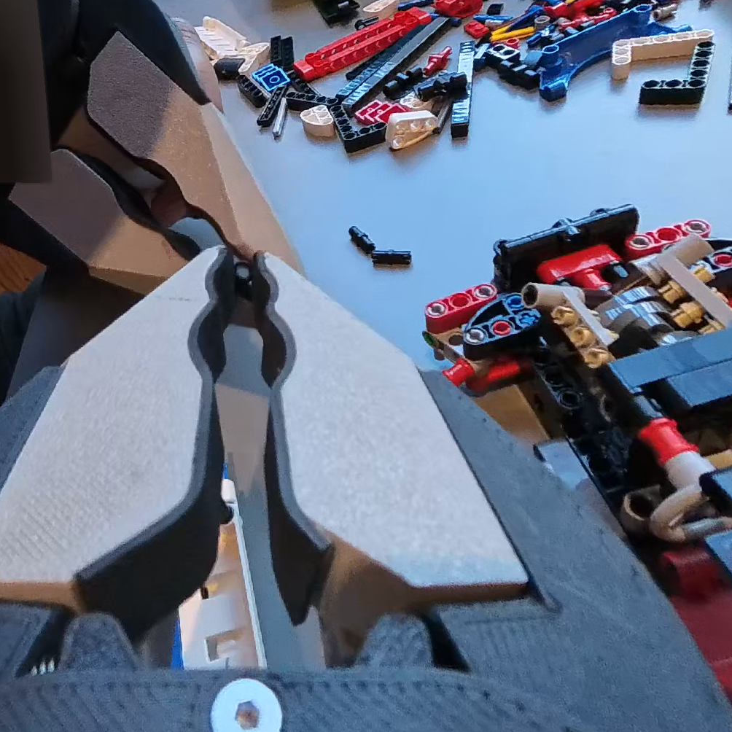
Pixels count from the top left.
How far is the spot at (427, 113) beyond the spot at (93, 563) as seen from the camera (mm)? Return JSON.
=> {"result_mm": 232}
The spot at (491, 335) and the spot at (712, 575): which of them is farther from the lens? Return JSON.
=> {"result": "spot at (491, 335)"}
Checking: how far is the spot at (233, 518) from my camera right now (mm)? Return JSON.
=> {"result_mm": 181}
Please report the distance between the lens and the spot at (230, 416). Answer in mm. Return JSON.
=> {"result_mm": 217}
How far off is the spot at (644, 228) from whoever took this picture (mm)? Return JSON.
=> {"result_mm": 241}
